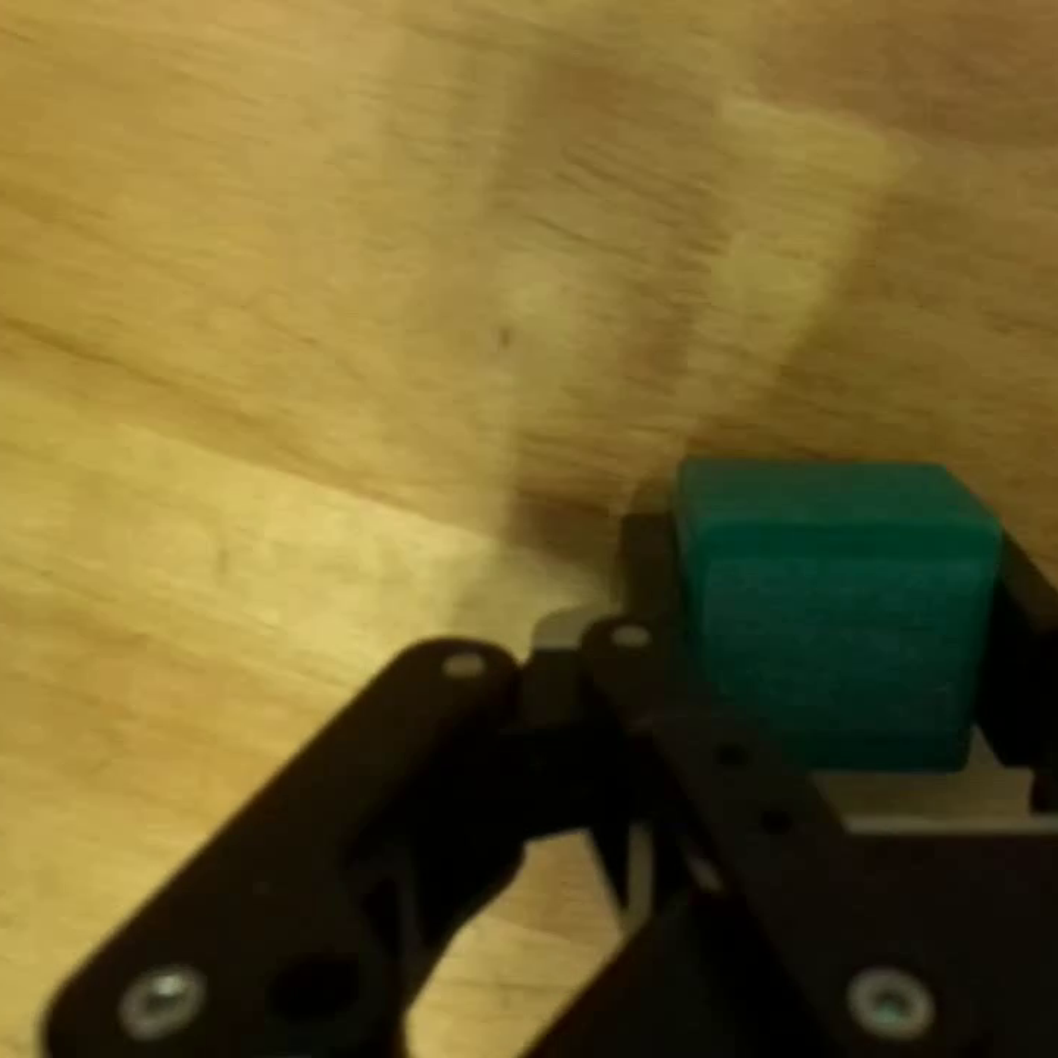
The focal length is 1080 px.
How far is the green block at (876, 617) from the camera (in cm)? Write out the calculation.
Physical span ≈ 3.9 cm
Endpoints: (688, 613), (988, 620)
Span in pixels = sqrt((988 - 688)^2 + (620 - 613)^2) = 300 px
Depth = focal length * physical span / span in pixels = 1080 * 3.9 / 300 = 14.0 cm
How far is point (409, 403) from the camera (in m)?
0.178
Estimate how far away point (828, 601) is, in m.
0.140
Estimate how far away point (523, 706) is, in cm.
11.8
